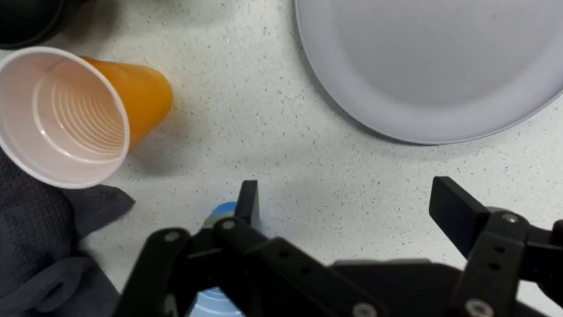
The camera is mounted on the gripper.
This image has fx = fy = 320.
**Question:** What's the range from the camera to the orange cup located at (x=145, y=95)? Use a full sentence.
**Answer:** The depth of the orange cup located at (x=145, y=95) is 246 mm.

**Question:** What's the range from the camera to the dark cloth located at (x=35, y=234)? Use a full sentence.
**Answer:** The z-distance from the camera to the dark cloth located at (x=35, y=234) is 319 mm.

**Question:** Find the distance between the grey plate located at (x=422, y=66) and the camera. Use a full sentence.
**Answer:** The distance from the camera to the grey plate located at (x=422, y=66) is 292 mm.

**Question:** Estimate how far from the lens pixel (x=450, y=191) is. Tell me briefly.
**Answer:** The distance between the lens and pixel (x=450, y=191) is 142 mm.

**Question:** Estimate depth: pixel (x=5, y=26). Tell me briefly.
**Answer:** The camera is separated from pixel (x=5, y=26) by 266 mm.

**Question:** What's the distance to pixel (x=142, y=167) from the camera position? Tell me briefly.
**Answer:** The depth at pixel (x=142, y=167) is 344 mm.

